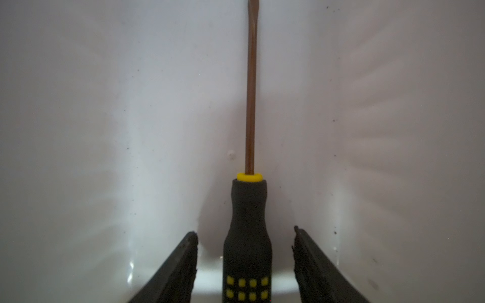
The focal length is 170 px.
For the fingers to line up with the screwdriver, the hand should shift three millimetres to the right.
